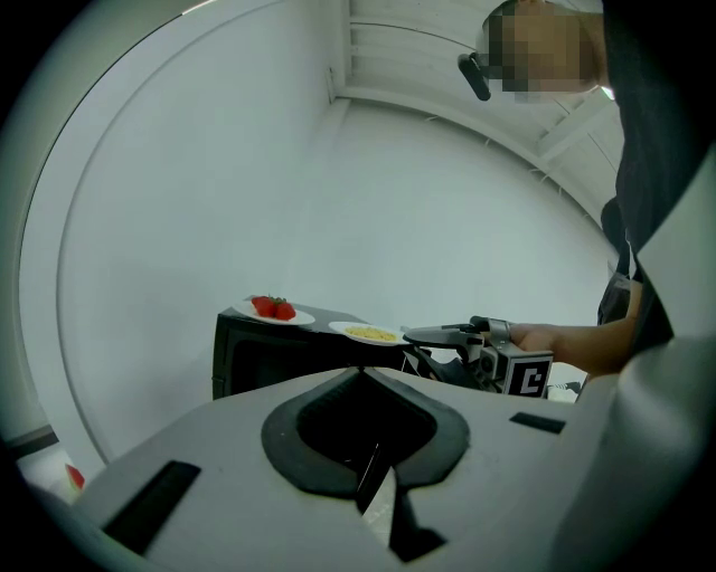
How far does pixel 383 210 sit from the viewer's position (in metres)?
1.010

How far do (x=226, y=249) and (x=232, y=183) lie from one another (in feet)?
0.873

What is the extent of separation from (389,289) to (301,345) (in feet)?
2.547

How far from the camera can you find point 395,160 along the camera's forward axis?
103.1cm

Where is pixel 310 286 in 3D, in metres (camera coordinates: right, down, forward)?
(-0.285, 0.006, 0.976)

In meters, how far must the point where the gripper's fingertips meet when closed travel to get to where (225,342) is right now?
0.239

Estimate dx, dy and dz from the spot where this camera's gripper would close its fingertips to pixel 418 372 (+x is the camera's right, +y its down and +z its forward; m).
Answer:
(0.080, 0.074, 0.113)

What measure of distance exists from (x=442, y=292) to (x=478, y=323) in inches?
33.43

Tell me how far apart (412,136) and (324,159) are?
2.374ft

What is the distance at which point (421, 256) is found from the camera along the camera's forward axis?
100.4cm

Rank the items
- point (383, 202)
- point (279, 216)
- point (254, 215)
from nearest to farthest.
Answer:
point (254, 215), point (279, 216), point (383, 202)

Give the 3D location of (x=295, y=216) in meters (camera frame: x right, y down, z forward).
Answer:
(-0.397, -0.440, 0.987)

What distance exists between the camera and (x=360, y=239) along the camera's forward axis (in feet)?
3.276

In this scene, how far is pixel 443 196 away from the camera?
1029 mm

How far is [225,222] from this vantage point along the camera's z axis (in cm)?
54.1

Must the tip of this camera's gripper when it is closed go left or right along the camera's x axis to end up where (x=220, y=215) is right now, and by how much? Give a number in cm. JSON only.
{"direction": "left", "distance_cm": 53.1}

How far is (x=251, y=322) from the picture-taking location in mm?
231

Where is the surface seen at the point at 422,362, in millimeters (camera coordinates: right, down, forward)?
(91, 111, 222)

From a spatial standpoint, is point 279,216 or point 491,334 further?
point 279,216

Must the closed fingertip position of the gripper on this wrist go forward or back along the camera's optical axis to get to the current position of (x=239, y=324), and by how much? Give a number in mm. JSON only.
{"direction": "forward", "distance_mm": 113}

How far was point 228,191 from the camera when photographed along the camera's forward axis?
51.0 centimetres

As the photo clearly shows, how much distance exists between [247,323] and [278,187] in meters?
0.872

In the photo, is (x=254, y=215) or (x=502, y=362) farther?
(x=254, y=215)

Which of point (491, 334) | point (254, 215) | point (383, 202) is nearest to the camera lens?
point (491, 334)

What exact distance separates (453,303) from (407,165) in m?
1.005

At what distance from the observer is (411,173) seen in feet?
3.376

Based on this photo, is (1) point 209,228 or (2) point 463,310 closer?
(1) point 209,228
